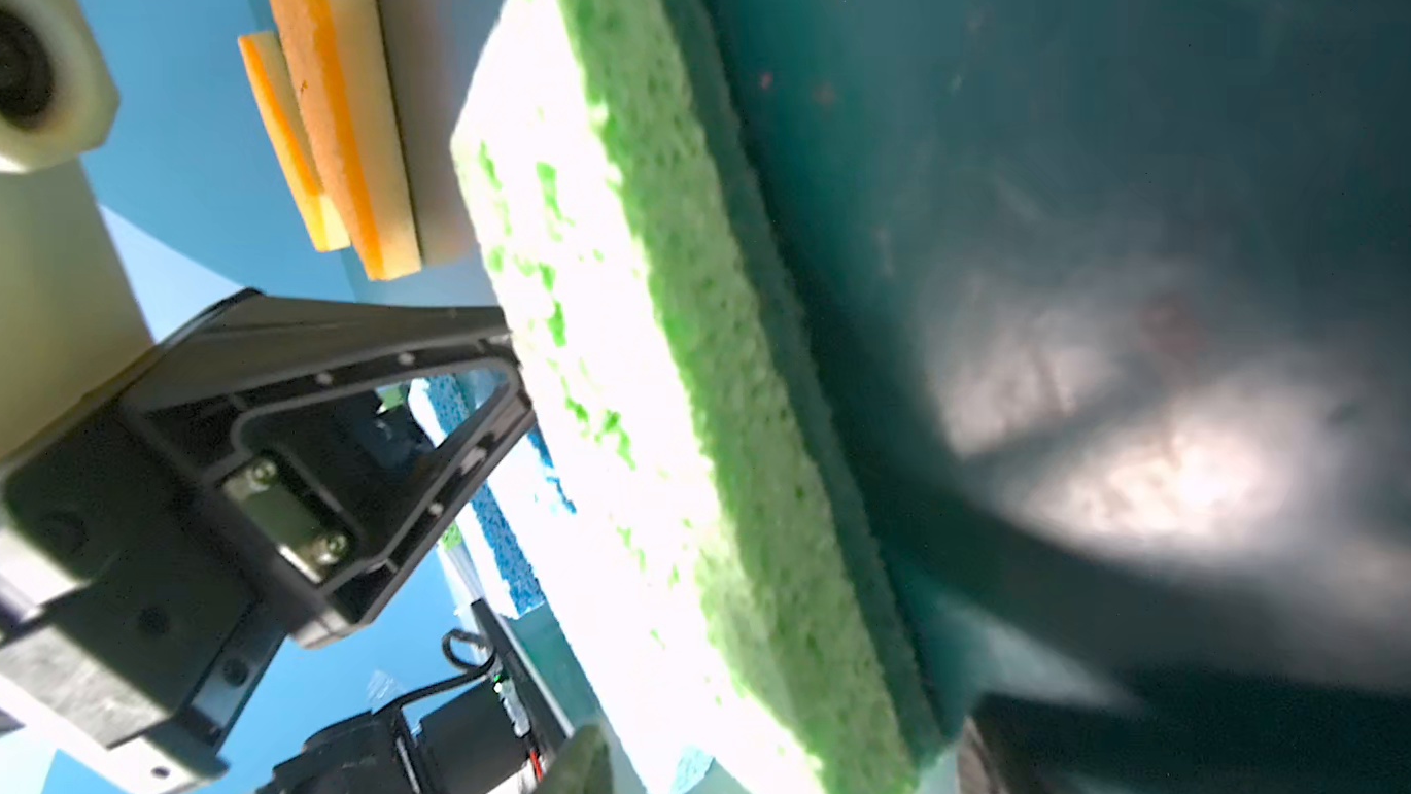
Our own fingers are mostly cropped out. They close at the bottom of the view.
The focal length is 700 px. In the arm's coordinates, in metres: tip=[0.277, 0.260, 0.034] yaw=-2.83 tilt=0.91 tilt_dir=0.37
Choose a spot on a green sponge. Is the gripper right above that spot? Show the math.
Green sponge: at (611, 197)
Spot straight below the gripper: (765, 758)
Offset right in the image ≈ -0.028 m
Offset up in the image ≈ 0.067 m
Image right, in the arm's axes = (cos(yaw), sin(yaw)) = (cos(-2.83), sin(-2.83)) = (-0.952, -0.307)
Image up, in the arm's axes = (-sin(yaw), cos(yaw)) = (0.307, -0.952)
Move = offset right × image right + offset up × image up = -0.028 × (-0.952, -0.307) + 0.067 × (0.307, -0.952) = (0.047, -0.055) m
Goal = tip + move = (0.277, 0.260) + (0.047, -0.055) = (0.324, 0.205) m
Distance to move = √(0.047² + (-0.055)²) = 0.072 m
Lined up (within 0.02 m)? 0.072 ≥ 0.02, so no
